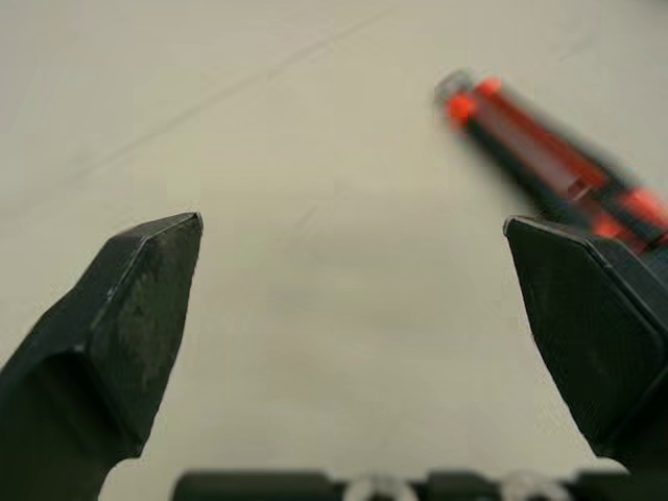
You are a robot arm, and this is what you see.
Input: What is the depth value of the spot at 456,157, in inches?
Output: 8.5
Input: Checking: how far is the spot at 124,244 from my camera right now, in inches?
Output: 2.8
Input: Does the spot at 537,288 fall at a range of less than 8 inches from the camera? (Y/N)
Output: Y
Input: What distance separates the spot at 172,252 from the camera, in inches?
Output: 3.2
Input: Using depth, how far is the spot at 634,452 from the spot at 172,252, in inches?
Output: 3.3
